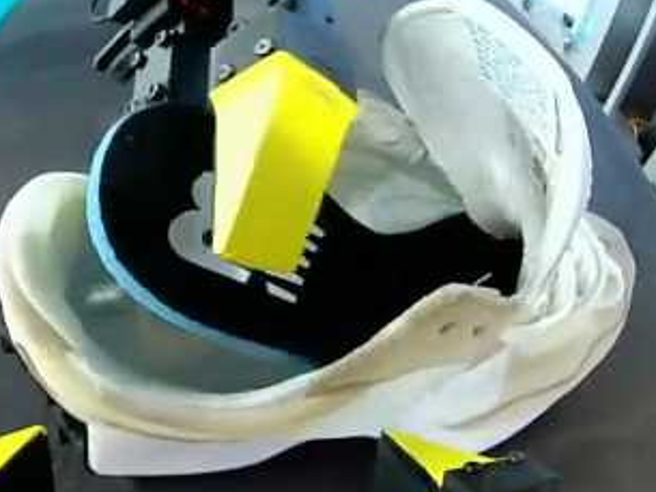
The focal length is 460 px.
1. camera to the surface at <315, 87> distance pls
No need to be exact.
85 millimetres
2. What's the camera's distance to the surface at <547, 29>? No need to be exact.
2409 millimetres
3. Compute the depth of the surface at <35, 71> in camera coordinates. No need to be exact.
311 millimetres
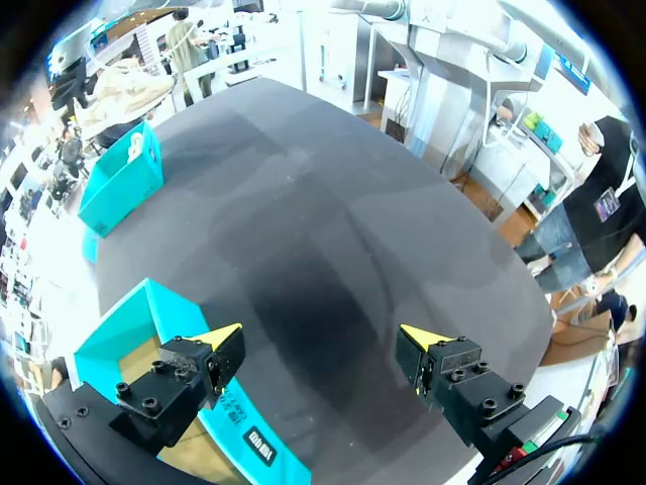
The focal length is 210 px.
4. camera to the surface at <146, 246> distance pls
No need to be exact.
400 millimetres
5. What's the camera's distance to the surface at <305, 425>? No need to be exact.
246 millimetres
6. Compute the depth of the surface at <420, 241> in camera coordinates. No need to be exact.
392 millimetres
